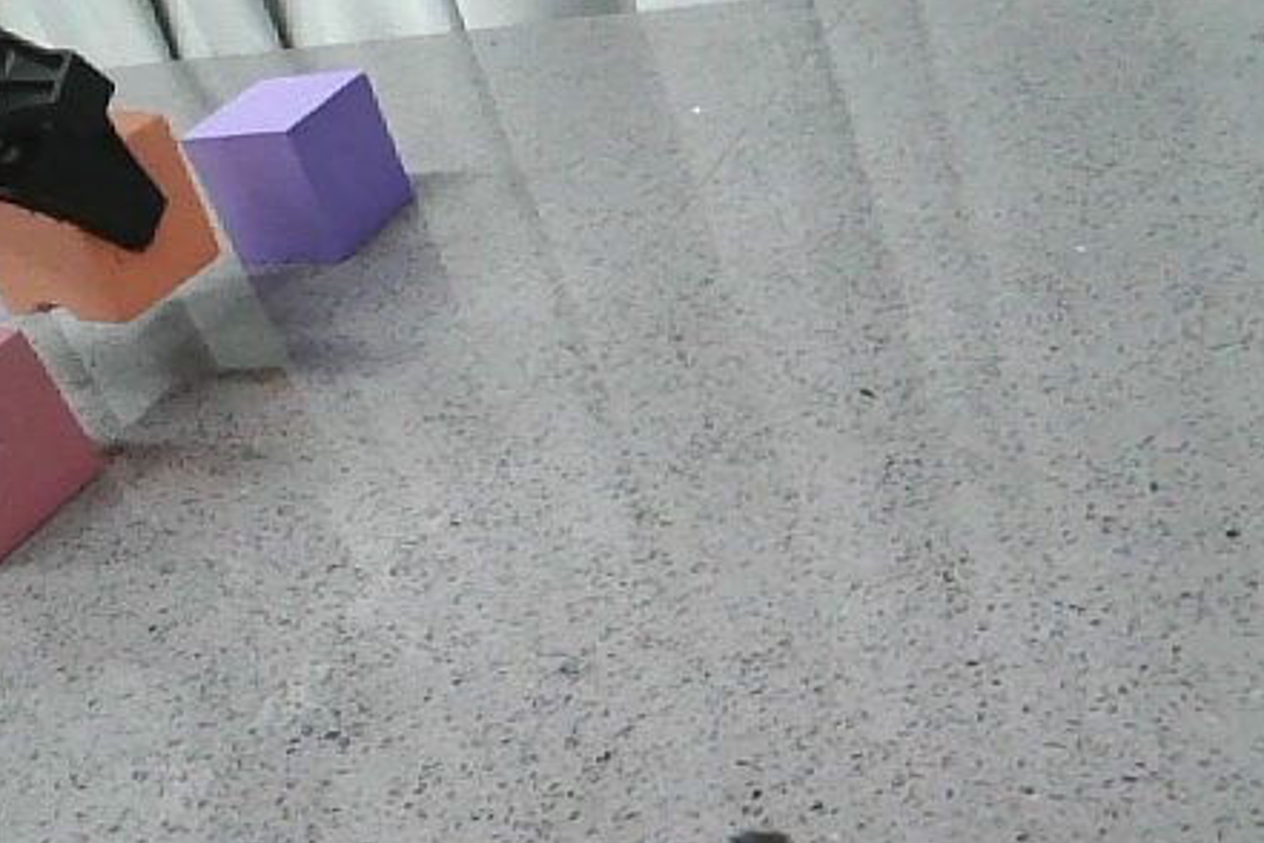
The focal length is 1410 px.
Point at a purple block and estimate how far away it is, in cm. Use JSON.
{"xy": [299, 167], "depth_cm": 57.4}
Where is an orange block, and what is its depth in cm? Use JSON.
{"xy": [44, 265], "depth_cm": 51.8}
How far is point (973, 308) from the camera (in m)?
0.45
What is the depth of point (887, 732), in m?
0.32
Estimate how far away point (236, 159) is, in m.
0.59
